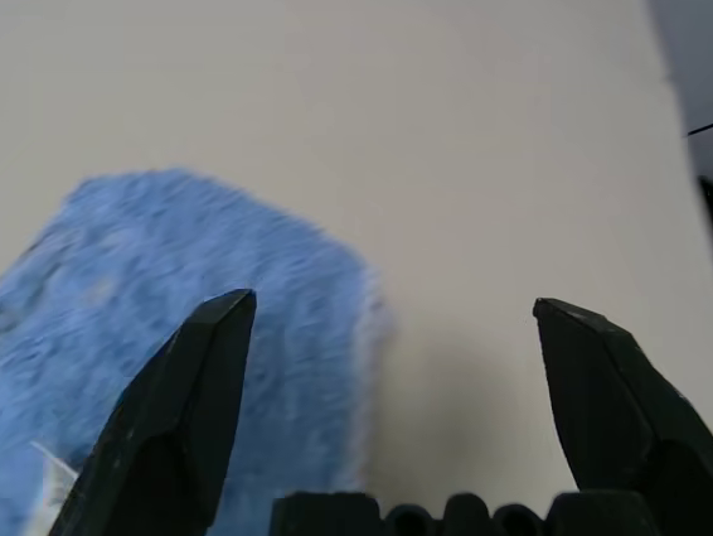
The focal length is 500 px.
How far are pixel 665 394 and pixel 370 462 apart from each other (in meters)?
0.116

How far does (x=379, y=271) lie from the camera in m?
0.209

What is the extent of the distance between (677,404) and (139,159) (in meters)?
0.193

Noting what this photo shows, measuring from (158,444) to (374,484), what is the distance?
121 millimetres

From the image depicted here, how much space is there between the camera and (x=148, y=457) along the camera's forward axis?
2.70 inches

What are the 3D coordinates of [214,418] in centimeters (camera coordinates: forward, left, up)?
(8.6, 2.5, -2.6)

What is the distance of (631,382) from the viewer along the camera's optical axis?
0.277ft

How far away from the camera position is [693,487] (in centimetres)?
7.1

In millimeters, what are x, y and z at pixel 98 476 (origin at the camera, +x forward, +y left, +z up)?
(64, 34, -27)

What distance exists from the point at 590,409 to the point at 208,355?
73 mm

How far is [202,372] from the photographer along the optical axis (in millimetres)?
81

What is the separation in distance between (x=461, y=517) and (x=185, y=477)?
0.043 m

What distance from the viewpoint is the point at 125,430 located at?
0.231ft

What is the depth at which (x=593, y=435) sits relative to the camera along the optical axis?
9.3 centimetres

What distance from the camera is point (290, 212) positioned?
0.206 m

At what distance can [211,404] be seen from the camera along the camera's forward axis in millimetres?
85

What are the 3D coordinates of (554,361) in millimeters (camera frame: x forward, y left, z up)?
(112, -45, -21)

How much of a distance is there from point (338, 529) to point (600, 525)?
0.032m
